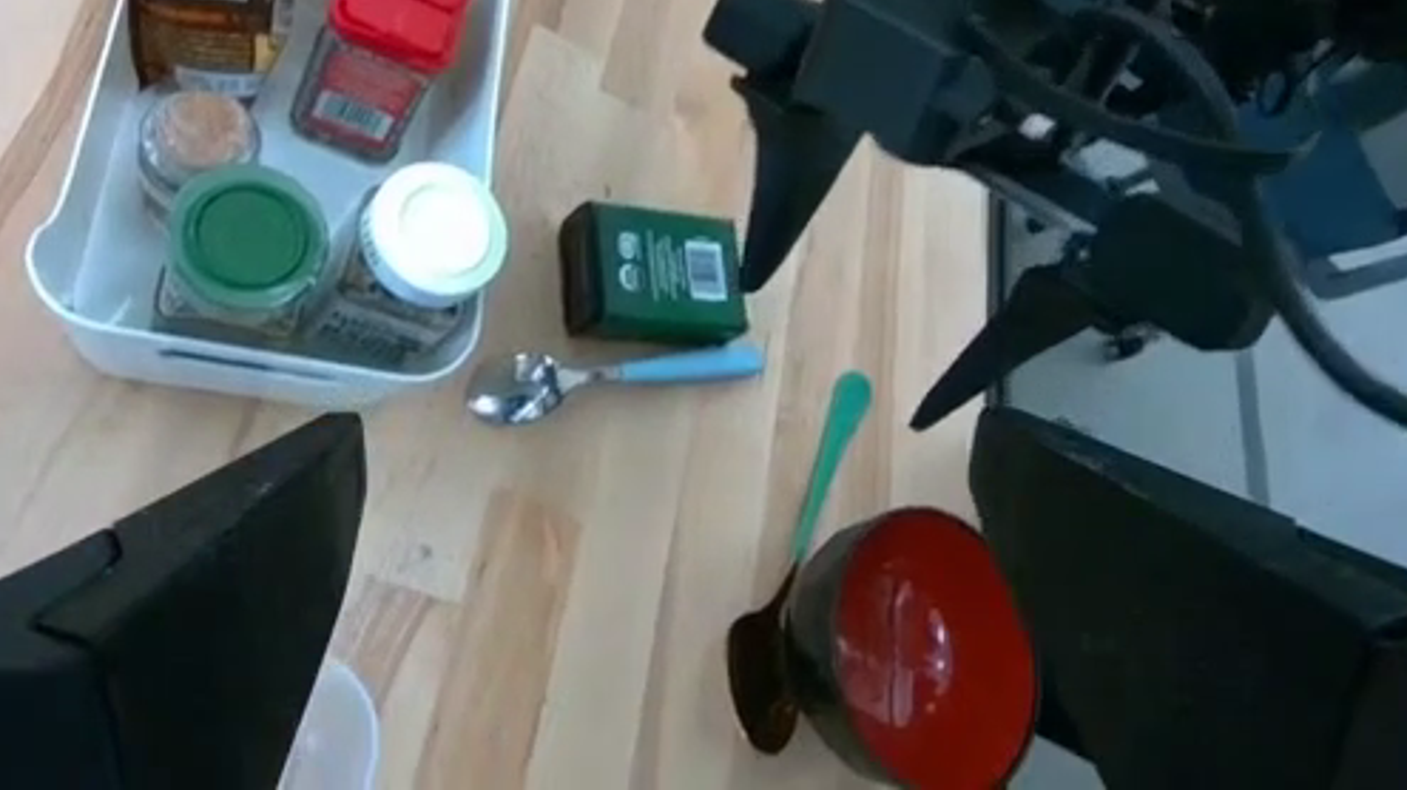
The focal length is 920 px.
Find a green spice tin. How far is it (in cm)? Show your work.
Pixel: (649, 271)
Endpoints: (647, 341), (660, 211)
Size in the image = sqrt((660 - 647)^2 + (341 - 211)^2) = 131 px
True size ≈ 6.2 cm
Depth = focal length * true size / size in the image = 920 * 6.2 / 131 = 43.5 cm
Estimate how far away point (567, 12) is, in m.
0.487
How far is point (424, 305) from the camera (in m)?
0.285
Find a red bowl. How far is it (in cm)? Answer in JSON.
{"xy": [905, 637], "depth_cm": 40.7}
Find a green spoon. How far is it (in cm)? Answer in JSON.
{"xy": [825, 473], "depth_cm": 46.0}
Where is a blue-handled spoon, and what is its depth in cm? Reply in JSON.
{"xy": [623, 370], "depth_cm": 41.2}
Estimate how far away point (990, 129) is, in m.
0.237
